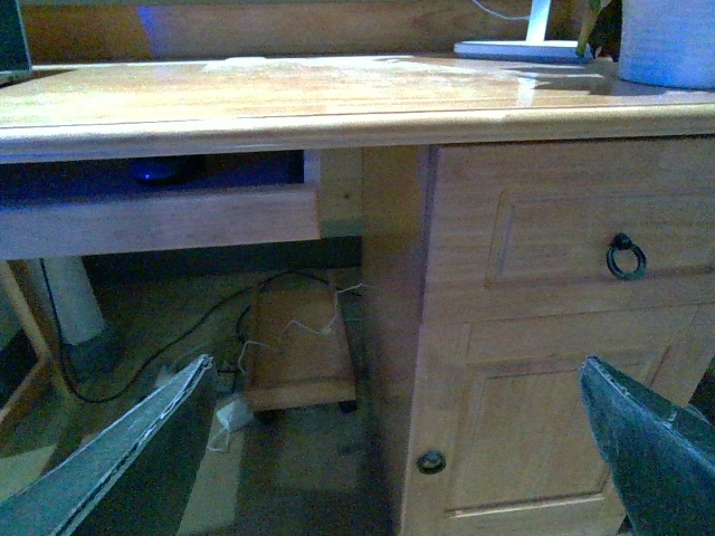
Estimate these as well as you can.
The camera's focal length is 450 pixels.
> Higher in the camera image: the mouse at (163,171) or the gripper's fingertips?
The mouse at (163,171) is higher in the camera image.
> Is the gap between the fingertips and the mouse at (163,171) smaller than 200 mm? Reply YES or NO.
NO
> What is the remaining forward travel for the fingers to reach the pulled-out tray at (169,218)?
The forward offset of the pulled-out tray at (169,218) from the gripper's fingertips along the gripper's axis is 269 mm.
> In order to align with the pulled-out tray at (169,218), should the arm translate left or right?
From the hand's current position, the pulled-out tray at (169,218) is to the left.
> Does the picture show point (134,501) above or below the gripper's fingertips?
In the picture, point (134,501) is below the gripper's fingertips.
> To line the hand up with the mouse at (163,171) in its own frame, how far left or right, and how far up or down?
To center the mouse at (163,171) on the tool axis, the gripper moves 171 mm to the left and 42 mm down.
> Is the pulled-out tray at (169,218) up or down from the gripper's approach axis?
In the gripper's frame, pointing straight at the pulled-out tray at (169,218) requires the gripper to move down.
